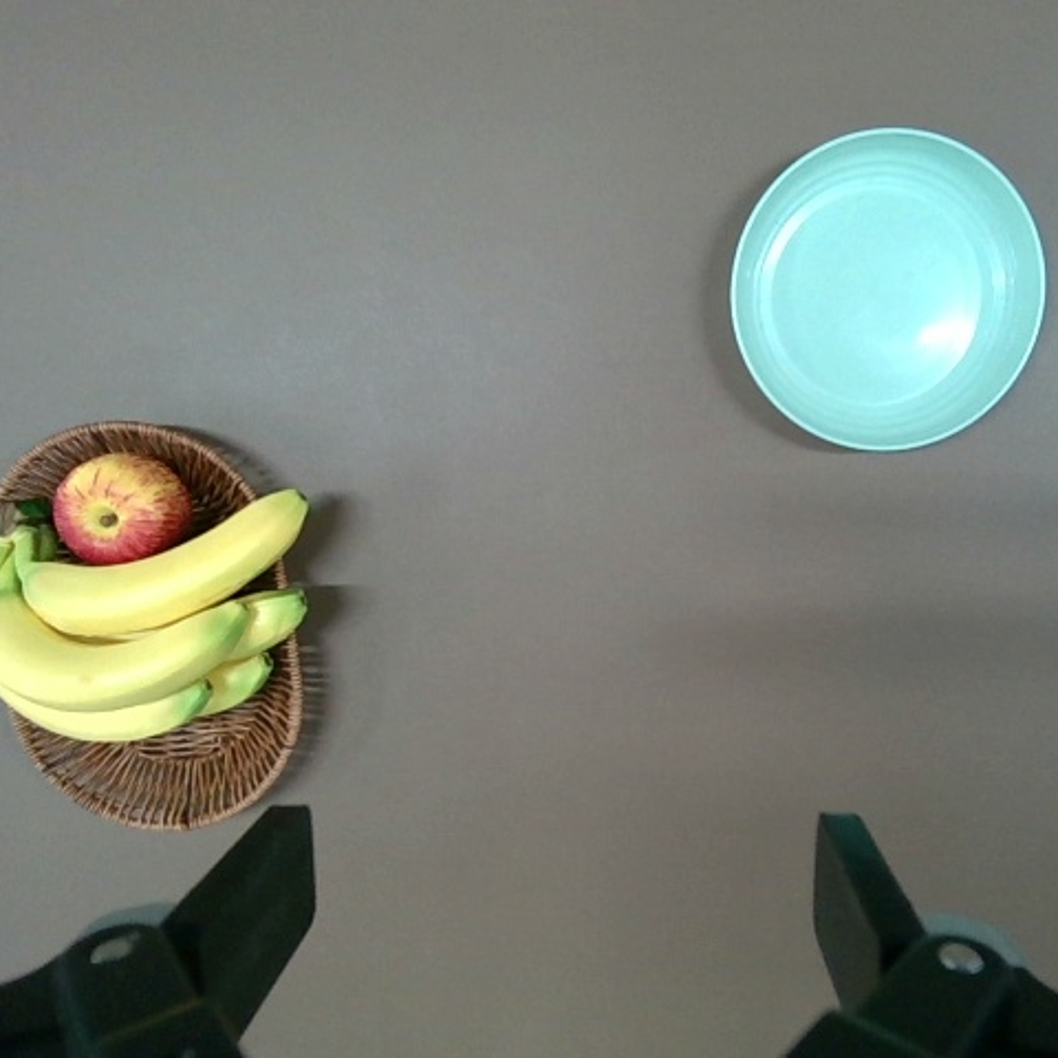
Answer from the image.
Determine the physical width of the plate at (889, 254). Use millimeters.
Probably around 195 millimeters.
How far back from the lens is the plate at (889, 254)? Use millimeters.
Depth: 552 millimeters.
